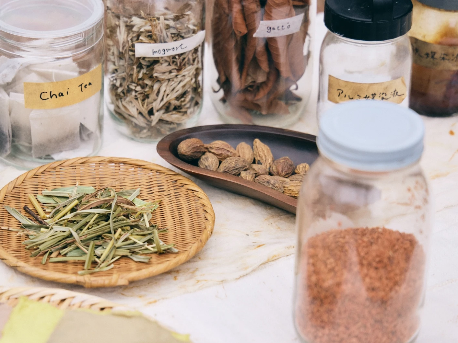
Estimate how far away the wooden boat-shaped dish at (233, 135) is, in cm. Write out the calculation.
Endpoints: (157, 152), (296, 201)
Actual size ≈ 13.7 cm
Apparent size = √((296 - 157)² + (201 - 152)²) = 147 px
Focal length ≈ 1270 px
Distance = focal length × actual size / apparent size = 1270 × 13.7 / 147 = 118.4 cm
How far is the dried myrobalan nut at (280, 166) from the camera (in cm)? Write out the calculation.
Endpoints: (270, 167), (294, 167)
Actual size ≈ 2.2 cm
Apparent size = 294 - 270 = 24 px
Distance = focal length × actual size / apparent size = 1270 × 2.2 / 24 = 116.4 cm
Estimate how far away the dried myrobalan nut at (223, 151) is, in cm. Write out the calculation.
Endpoints: (205, 145), (238, 155)
Actual size ≈ 3.2 cm
Apparent size = √((238 - 205)² + (155 - 145)²) = 34 px
Distance = focal length × actual size / apparent size = 1270 × 3.2 / 34 = 119.5 cm
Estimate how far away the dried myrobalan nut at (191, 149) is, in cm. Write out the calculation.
Endpoints: (177, 149), (206, 149)
Actual size ≈ 2.7 cm
Apparent size = 206 - 177 = 29 px
Distance = focal length × actual size / apparent size = 1270 × 2.7 / 29 = 118.2 cm
